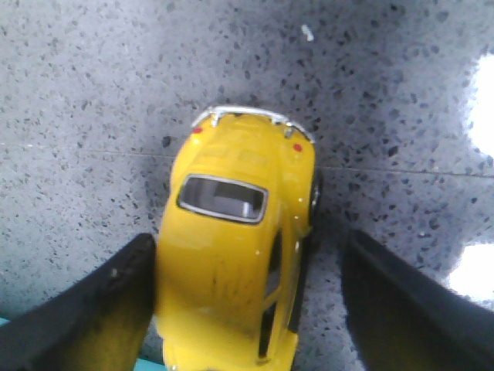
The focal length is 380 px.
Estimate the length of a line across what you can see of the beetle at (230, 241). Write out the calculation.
Actual size ≈ 4.4 cm
Edge pixels: (159, 231), (302, 252)
Apparent size = √((302 − 159)² + (252 − 231)²) = 145 px
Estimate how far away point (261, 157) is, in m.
0.106
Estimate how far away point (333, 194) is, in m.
0.123
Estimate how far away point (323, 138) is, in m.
0.120
